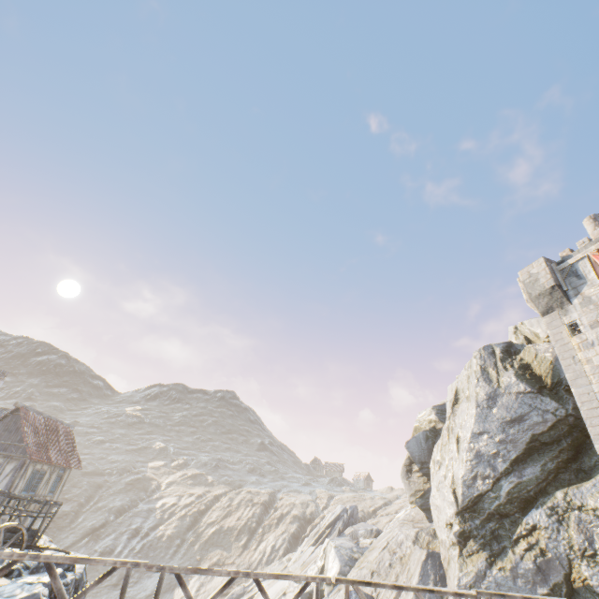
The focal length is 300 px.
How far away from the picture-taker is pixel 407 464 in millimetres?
27703

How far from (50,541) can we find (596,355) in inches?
865

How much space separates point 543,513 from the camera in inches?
541

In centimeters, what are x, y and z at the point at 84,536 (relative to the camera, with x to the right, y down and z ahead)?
(-2739, 3025, 3819)

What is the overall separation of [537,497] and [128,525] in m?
49.3

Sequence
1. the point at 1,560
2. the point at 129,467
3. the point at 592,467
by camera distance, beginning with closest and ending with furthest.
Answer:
the point at 1,560 → the point at 592,467 → the point at 129,467

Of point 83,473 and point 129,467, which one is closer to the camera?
point 83,473

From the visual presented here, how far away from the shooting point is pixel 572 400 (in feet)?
49.0

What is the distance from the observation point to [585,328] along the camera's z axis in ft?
45.0

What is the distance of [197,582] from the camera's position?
34.0 meters

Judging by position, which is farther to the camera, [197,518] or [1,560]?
[197,518]

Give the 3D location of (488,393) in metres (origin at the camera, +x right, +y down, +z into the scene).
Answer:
(11.21, 5.59, 17.80)

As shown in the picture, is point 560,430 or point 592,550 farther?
point 560,430

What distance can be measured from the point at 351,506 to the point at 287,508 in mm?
21570

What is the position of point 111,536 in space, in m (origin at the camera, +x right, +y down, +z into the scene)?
(-24.06, 30.42, 38.41)

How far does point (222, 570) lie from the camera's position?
4.72 metres

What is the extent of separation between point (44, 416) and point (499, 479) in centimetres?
3077

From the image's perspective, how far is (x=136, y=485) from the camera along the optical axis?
52656 mm

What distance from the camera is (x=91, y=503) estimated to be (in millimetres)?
45344

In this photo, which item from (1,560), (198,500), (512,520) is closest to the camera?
(1,560)

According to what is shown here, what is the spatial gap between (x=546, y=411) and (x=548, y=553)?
6.08 metres

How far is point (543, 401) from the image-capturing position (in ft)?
51.4

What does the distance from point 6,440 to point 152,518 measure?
3377 centimetres
